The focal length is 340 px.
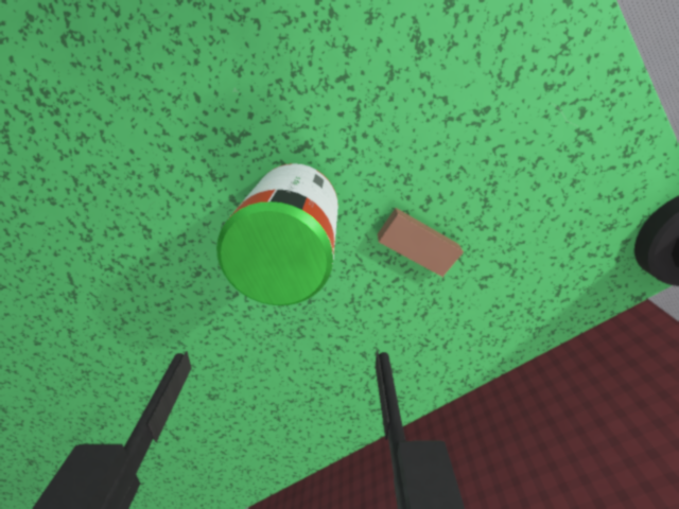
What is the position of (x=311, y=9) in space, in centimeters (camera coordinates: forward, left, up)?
(24.6, 2.0, 17.6)

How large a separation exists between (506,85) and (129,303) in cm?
41.1

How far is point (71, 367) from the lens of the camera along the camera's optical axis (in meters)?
0.414

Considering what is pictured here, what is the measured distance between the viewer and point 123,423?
1.507ft

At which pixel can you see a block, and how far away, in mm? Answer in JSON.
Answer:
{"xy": [419, 243], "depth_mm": 309}

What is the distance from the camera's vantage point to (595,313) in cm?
36.0

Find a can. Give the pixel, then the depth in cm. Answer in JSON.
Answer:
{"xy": [281, 237], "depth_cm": 20.8}

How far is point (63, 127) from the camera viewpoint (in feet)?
0.944

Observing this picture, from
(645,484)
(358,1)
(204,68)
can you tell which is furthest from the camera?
(645,484)

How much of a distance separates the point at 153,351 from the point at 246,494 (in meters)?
0.296

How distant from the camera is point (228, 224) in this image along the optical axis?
20.7 cm

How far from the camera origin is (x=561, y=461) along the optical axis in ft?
1.856

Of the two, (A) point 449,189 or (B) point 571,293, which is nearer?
(A) point 449,189

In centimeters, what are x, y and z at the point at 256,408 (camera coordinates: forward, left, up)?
(44.0, 10.6, -19.7)

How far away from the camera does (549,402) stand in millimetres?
644

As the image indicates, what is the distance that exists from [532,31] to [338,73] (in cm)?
14.2

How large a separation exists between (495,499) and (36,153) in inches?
31.17

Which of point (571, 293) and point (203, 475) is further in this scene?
point (203, 475)

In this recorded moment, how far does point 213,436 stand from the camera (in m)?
0.467
